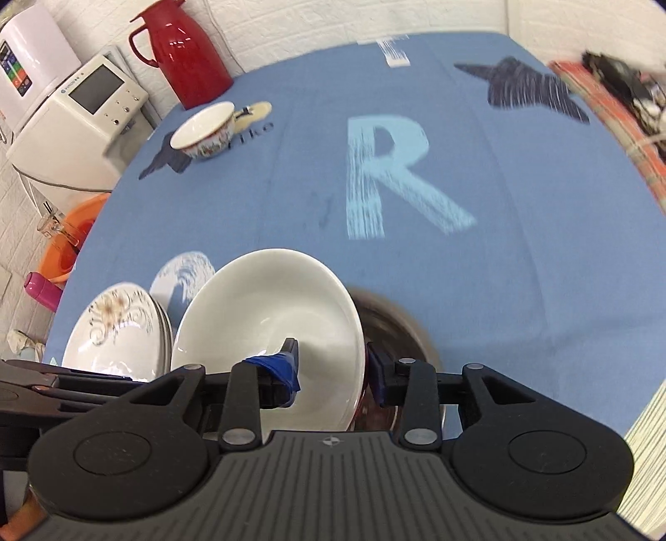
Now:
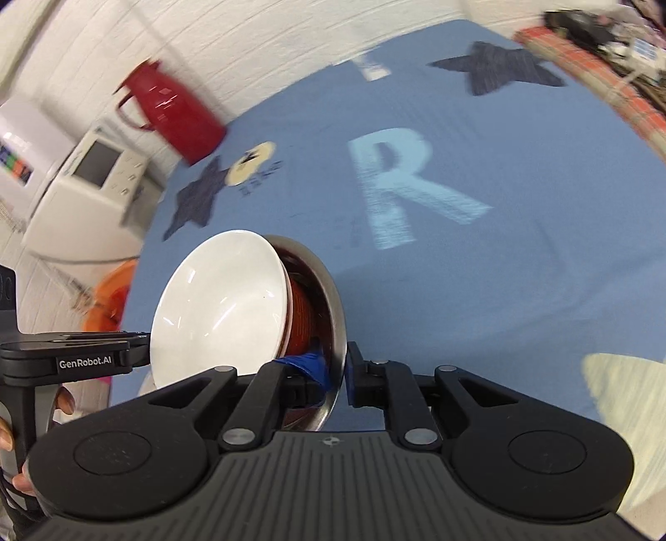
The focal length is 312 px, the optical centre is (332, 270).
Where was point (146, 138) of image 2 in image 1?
[151, 73]
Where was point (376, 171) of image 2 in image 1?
[367, 155]
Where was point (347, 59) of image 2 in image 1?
[373, 41]
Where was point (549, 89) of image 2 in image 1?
[572, 123]
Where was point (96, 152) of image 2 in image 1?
[99, 77]
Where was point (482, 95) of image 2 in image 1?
[502, 109]
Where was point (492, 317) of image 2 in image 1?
[451, 342]
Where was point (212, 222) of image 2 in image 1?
[188, 170]
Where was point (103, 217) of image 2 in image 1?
[89, 144]
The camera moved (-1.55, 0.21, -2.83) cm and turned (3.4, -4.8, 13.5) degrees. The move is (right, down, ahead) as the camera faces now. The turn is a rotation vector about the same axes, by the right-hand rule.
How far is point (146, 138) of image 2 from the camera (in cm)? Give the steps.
In image 1: (151, 73)
Lens distortion: too large to triangulate
Depth by eye ~ 71.9 cm
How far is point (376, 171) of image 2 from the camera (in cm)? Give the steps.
In image 1: (367, 155)
Lens distortion: small
With the camera's turn undone = (367, 155) rotated by (-3.4, 4.8, -13.5) degrees = (367, 167)
Shift in x = 367 - 376 = -9 px, too small to triangulate
Depth by eye ~ 36.6 cm
